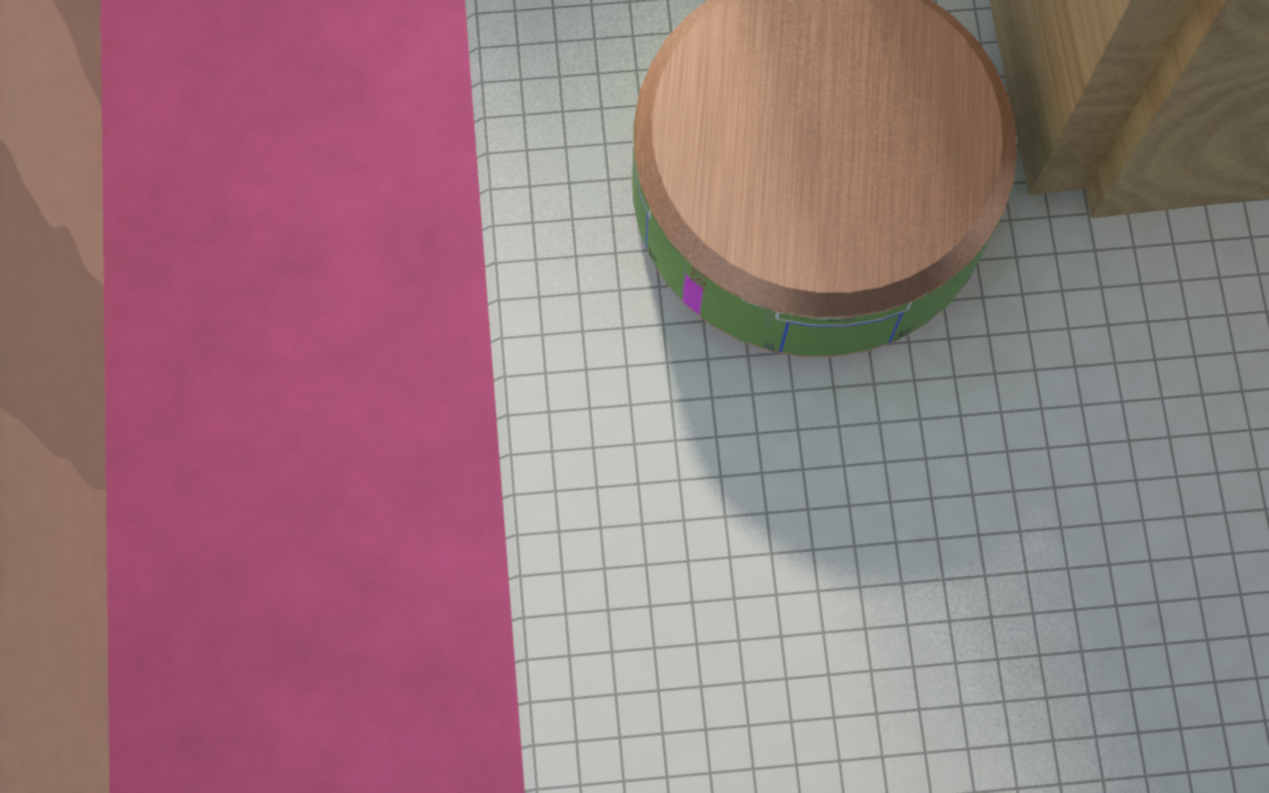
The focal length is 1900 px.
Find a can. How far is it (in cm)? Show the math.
Pixel: (820, 168)
Opposite edges: (633, 178), (1013, 178)
Size in pixels = 1013 - 633 = 380 px
True size ≈ 8.3 cm
Distance from the camera = focal length * true size / size in pixels = 1900 * 8.3 / 380 = 41.5 cm
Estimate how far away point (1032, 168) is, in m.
0.442
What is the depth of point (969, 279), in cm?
43.7
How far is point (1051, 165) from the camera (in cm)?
43.2
